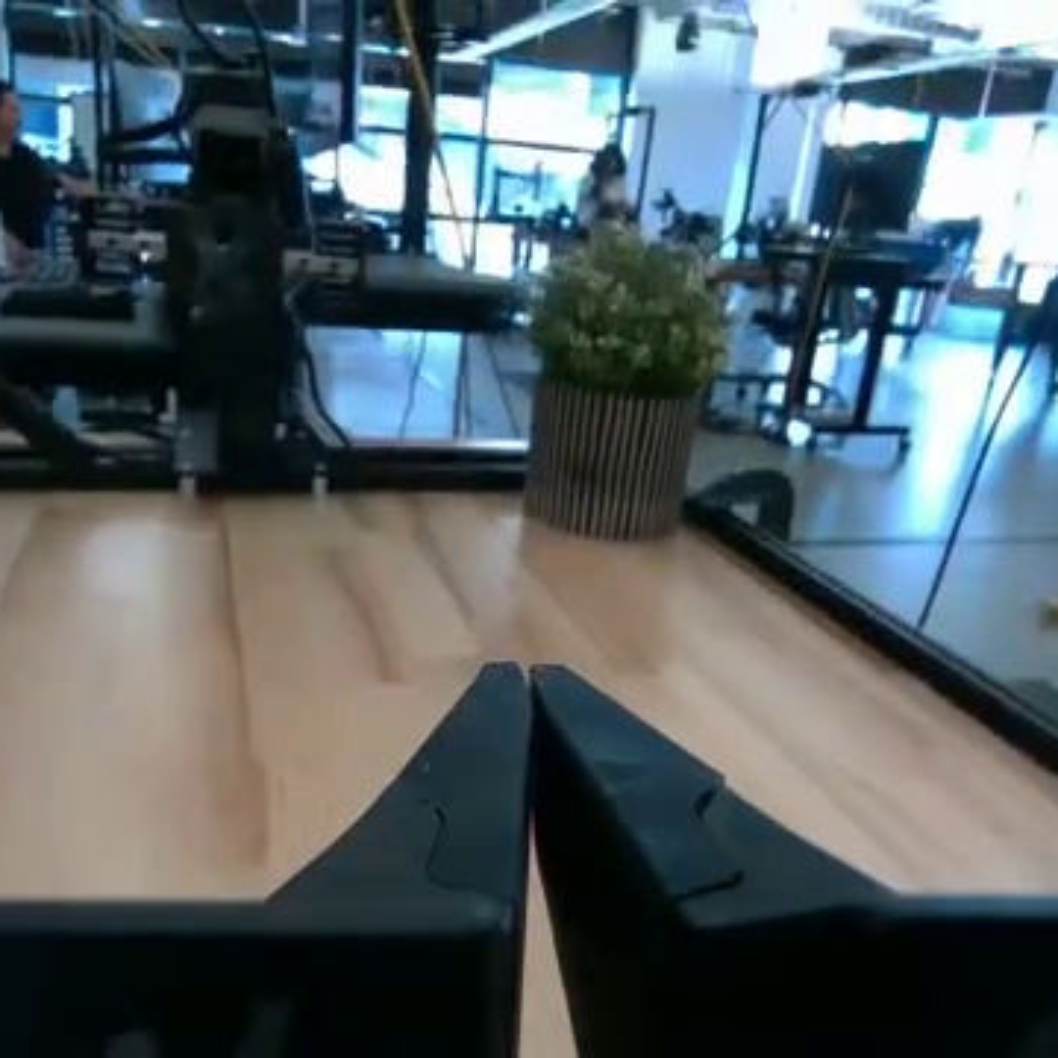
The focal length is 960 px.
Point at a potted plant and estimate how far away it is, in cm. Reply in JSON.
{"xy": [624, 312], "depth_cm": 69.2}
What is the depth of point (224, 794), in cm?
40.1
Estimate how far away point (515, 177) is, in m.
4.53
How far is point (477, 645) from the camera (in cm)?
55.7
